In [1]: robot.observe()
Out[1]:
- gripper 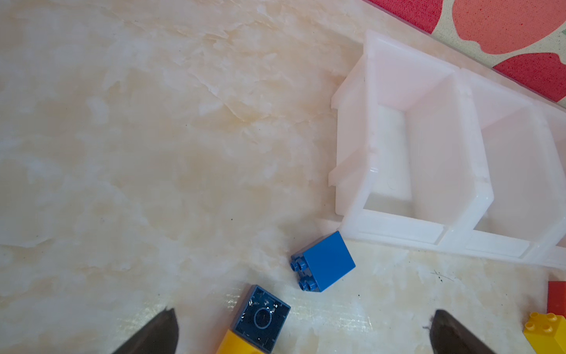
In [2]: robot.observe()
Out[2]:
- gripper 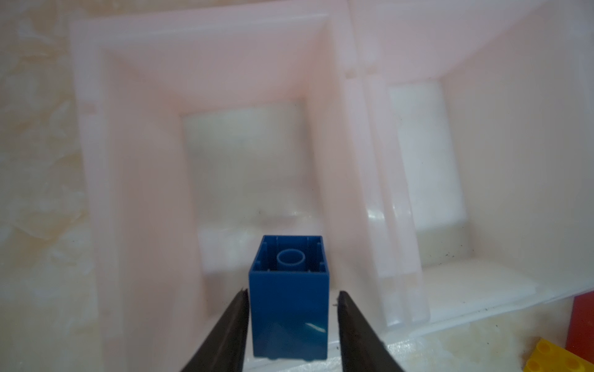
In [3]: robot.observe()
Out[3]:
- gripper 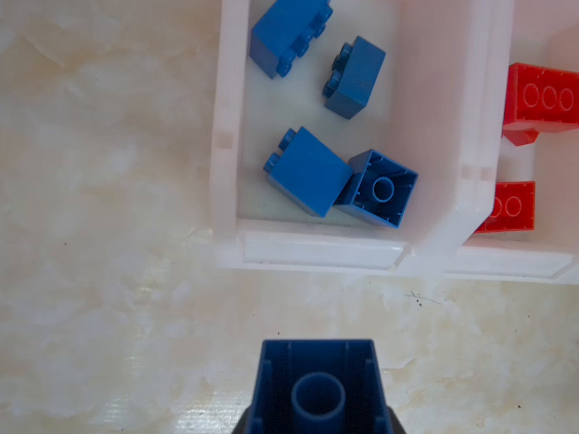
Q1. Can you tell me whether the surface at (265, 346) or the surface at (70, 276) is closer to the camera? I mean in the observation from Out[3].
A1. surface at (265, 346)

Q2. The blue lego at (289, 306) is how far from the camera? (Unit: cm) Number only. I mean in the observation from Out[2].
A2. 8.9

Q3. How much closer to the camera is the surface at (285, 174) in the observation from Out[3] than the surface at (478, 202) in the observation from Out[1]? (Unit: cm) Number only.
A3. 3.9

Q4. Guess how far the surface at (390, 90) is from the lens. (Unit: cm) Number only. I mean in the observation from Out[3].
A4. 22.4

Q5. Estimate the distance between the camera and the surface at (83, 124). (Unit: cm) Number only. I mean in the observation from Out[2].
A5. 8.4

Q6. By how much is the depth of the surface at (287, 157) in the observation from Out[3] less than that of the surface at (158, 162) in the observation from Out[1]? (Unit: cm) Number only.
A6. 4.7

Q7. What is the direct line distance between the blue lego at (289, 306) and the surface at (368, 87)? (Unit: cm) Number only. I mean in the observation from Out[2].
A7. 9.6

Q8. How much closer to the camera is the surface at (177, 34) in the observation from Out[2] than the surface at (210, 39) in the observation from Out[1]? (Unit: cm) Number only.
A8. 19.6

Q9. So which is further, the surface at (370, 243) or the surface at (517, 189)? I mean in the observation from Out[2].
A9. surface at (517, 189)

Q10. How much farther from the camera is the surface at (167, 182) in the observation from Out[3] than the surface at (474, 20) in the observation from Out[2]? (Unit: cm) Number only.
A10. 9.6

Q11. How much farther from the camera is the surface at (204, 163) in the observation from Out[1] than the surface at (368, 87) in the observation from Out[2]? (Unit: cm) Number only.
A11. 14.9

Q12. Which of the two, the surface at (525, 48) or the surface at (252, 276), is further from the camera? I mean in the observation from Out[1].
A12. surface at (525, 48)

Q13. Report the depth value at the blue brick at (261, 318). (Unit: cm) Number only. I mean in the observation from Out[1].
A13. 19.7

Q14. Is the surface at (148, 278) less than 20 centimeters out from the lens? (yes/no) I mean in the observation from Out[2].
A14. yes

